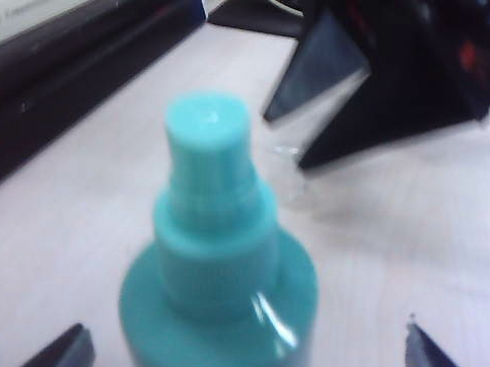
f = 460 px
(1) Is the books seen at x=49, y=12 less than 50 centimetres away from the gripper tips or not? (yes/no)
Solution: Yes
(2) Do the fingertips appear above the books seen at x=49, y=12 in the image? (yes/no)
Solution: No
